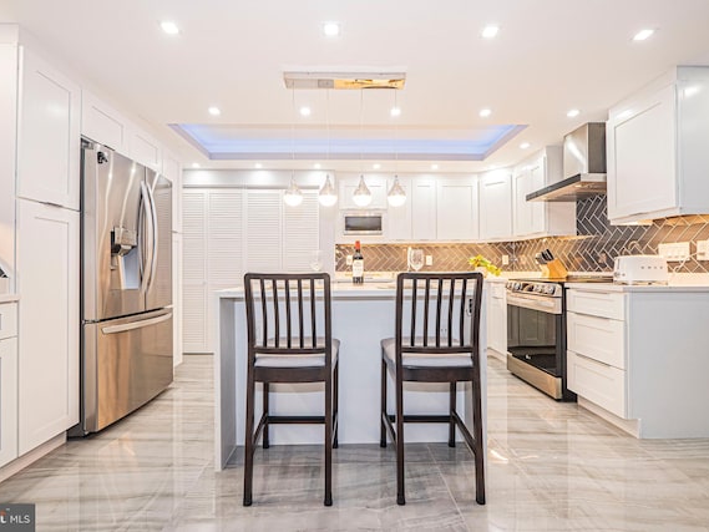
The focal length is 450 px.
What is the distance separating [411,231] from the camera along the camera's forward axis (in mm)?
6052

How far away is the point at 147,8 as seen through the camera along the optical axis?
7.30 ft

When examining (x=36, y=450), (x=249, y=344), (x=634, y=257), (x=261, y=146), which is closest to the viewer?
(x=249, y=344)

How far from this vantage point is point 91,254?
289cm

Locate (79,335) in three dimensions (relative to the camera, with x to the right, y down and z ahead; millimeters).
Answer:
(-1779, 450, 2863)

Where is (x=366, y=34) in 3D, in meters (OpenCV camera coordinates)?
(0.07, -1.30, 2.51)

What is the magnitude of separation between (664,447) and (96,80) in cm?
439

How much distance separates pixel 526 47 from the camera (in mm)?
2659

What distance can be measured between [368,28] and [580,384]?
2.99 metres

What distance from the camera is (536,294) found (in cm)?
408

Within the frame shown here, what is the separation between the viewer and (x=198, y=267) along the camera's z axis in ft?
18.4

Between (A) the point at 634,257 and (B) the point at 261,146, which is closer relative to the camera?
(A) the point at 634,257

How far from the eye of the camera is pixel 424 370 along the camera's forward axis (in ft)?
6.93

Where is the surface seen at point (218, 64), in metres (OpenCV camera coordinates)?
(-0.87, -1.28, 2.84)

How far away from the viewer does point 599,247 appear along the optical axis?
4.44 m

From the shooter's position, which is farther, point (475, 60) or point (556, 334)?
point (556, 334)

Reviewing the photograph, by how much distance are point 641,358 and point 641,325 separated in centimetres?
21

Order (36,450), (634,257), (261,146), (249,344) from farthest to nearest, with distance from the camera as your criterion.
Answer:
1. (261,146)
2. (634,257)
3. (36,450)
4. (249,344)

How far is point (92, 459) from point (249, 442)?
1.20 m

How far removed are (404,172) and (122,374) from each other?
4191 mm

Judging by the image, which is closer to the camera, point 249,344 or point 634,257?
point 249,344

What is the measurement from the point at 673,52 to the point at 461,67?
1253 mm

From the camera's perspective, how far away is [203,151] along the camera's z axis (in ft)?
16.6
